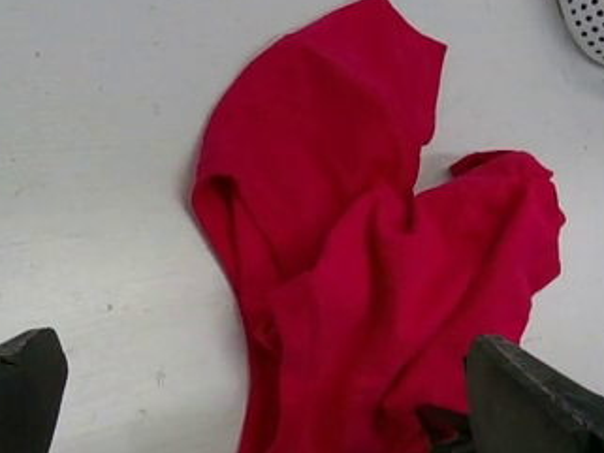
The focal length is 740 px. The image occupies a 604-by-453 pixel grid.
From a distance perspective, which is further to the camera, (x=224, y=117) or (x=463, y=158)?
(x=463, y=158)

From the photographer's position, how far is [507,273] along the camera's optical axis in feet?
1.439

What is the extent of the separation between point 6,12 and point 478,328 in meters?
0.309

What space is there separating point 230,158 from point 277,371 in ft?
0.404

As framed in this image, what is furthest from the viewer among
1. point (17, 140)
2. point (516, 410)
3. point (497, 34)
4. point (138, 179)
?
point (497, 34)

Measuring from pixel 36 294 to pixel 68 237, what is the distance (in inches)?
1.32

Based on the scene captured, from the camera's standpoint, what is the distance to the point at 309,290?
0.392 meters

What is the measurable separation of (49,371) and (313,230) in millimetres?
309

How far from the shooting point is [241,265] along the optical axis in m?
0.416

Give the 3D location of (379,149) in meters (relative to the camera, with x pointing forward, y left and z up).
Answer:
(0.475, -0.049, 0.049)

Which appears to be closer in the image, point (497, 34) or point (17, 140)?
point (17, 140)

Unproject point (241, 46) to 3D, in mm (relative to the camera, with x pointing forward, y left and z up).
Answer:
(470, 38, 113)

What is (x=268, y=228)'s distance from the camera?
0.432m

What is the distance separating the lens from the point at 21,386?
0.417 feet

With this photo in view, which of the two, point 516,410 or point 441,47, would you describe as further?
point 441,47

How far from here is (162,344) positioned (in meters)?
0.384

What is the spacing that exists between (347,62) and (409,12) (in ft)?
0.386

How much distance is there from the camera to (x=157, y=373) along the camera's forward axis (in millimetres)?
378

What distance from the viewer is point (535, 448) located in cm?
10.6

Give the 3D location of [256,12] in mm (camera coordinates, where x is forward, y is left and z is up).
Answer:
(485, 29, 138)

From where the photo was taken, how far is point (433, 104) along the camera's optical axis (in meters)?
0.553

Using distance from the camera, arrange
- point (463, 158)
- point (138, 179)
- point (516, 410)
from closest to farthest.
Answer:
point (516, 410) → point (138, 179) → point (463, 158)

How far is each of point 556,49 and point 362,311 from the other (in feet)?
1.291
